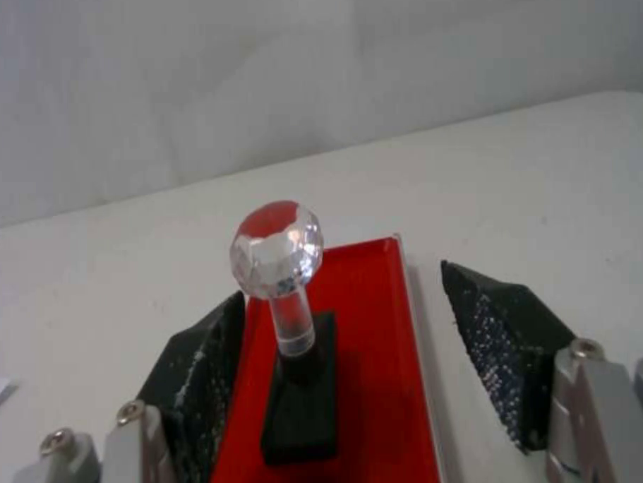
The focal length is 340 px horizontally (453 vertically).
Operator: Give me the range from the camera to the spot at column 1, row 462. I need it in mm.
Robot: ~171 millimetres
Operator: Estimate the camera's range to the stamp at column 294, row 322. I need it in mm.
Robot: ~124 millimetres
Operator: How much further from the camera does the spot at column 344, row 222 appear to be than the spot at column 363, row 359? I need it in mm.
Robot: ~121 millimetres
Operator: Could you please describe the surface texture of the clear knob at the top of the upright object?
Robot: The clear knob has a faceted surface, much like a cut crystal.
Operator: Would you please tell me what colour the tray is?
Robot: The tray is red.
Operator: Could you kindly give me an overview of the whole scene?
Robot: An upright object with a transparent handle and a dark base rests in a shallow container on a pale surface. Two dark gripper fingers reach in from the lower part of the view, one on either side. A plain, light-coloured wall or panel is visible behind.
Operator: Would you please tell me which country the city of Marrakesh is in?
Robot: Morocco
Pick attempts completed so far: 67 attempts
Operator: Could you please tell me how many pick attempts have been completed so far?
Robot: 67 attempts
